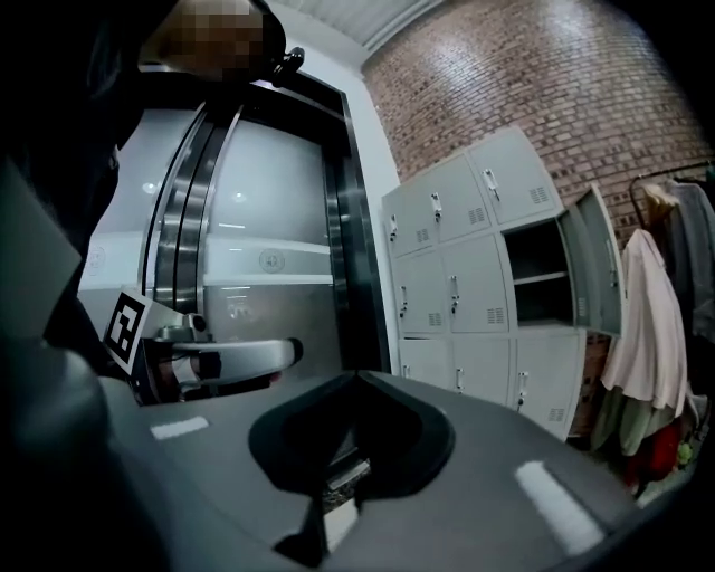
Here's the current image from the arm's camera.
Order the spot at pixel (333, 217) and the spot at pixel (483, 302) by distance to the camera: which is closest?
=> The spot at pixel (483, 302).
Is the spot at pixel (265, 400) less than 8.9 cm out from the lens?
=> Yes.
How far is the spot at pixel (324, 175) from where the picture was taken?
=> Approx. 112.1 cm.
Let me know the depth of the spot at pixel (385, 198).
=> Approx. 105.3 cm.
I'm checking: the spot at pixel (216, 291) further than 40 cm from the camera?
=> Yes.
